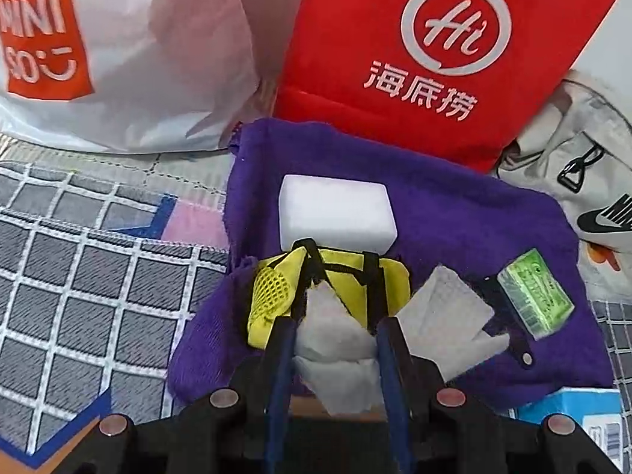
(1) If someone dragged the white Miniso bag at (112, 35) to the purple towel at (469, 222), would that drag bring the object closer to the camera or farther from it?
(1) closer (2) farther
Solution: 2
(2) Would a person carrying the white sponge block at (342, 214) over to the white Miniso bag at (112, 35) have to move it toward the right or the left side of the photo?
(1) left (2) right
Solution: 1
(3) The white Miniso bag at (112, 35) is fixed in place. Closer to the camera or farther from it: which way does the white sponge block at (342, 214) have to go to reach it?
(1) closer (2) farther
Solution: 1
